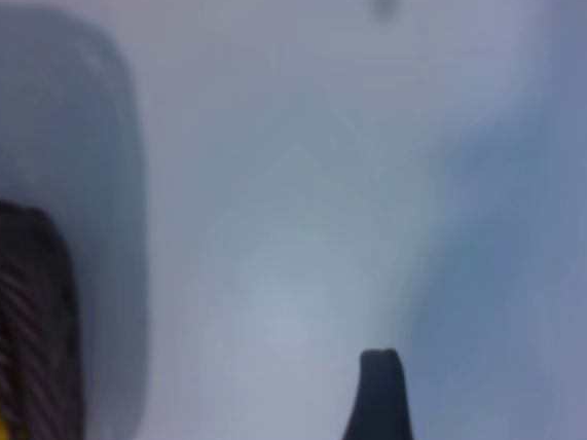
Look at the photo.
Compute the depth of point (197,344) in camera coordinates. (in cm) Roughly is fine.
Around 25 centimetres.
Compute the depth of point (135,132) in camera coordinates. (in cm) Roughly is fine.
Around 23 centimetres.
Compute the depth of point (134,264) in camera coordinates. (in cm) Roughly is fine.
Around 24 centimetres.
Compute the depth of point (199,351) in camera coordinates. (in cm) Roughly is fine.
Around 25 centimetres.
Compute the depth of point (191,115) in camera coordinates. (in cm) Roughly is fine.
Around 22 centimetres.
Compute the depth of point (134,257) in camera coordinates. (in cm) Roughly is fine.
Around 24 centimetres.
